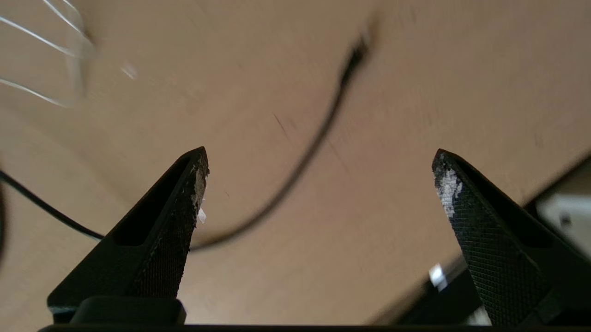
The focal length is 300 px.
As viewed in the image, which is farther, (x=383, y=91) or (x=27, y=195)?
(x=27, y=195)

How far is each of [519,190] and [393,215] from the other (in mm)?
103

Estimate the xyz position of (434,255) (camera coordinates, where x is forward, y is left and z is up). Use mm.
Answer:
(262, -121, -73)

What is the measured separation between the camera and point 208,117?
0.266 m

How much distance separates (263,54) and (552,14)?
0.226m

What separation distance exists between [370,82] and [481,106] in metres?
0.089

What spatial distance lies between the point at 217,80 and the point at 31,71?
0.192 m

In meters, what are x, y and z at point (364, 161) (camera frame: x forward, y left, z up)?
(0.255, -0.058, 0.009)

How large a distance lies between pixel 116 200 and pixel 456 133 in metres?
0.310

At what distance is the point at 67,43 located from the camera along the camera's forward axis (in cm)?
28.2

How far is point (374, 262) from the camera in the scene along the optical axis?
267 millimetres

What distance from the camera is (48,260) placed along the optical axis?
304 mm

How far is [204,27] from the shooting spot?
259 millimetres

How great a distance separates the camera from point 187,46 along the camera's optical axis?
0.262 metres

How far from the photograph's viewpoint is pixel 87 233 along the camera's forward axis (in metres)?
0.295

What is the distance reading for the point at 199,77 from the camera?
26.3cm

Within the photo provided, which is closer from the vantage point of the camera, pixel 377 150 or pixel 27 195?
pixel 377 150

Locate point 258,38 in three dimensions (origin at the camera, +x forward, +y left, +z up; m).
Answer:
(0.253, 0.031, 0.113)

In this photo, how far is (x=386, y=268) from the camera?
0.875 ft

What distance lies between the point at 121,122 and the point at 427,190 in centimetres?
28.0

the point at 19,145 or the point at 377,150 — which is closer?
the point at 377,150
